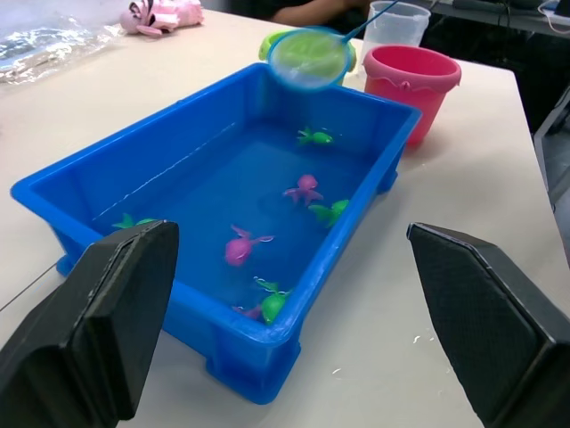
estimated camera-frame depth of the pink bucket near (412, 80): 15 inches
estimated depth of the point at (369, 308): 11 inches
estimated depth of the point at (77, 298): 2 inches
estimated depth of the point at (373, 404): 9 inches
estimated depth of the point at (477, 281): 3 inches
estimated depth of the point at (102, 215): 11 inches
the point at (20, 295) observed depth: 10 inches
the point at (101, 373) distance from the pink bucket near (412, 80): 16 inches
